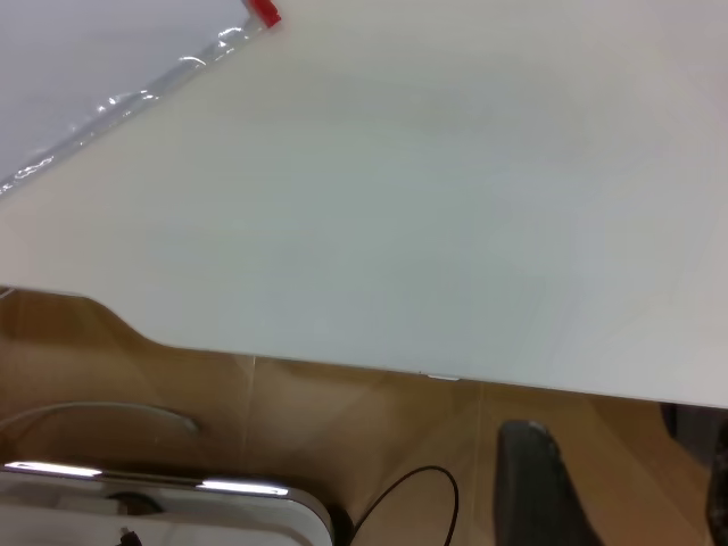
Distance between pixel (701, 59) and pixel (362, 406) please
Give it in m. 0.812
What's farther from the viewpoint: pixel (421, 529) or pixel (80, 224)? pixel (421, 529)
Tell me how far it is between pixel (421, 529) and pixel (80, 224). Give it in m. 0.860
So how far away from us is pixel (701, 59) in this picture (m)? 0.442
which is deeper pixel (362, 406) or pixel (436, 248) pixel (362, 406)
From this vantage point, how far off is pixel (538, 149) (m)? 0.440
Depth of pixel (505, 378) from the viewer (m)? 0.433
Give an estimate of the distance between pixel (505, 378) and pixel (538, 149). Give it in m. 0.146
